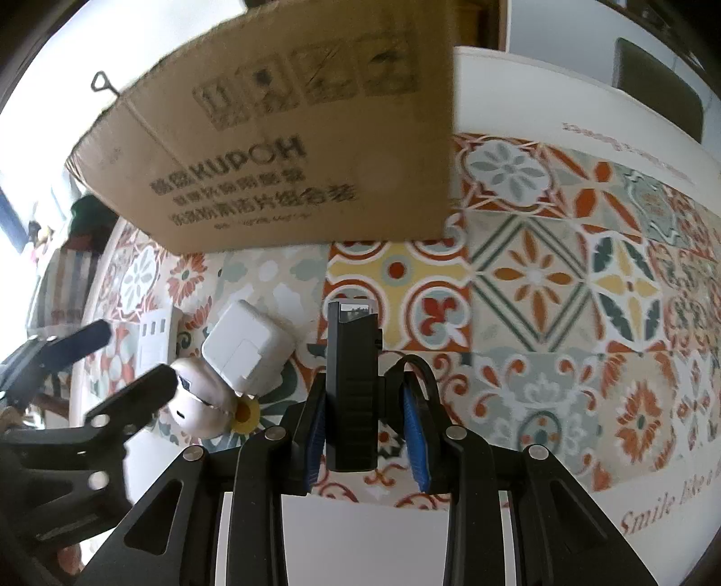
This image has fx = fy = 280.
[INFO] pixel (x=534, y=233) depth (from camera): 162 mm
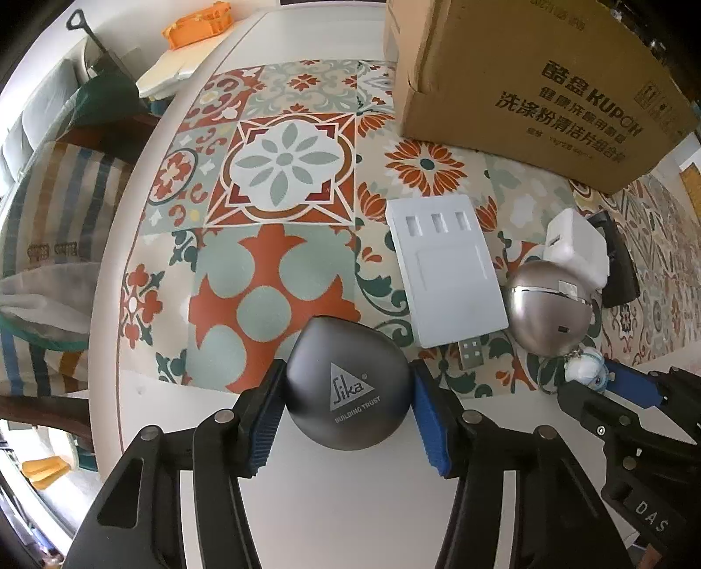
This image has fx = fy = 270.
[INFO] pixel (x=458, y=166) depth (from camera): 153 mm
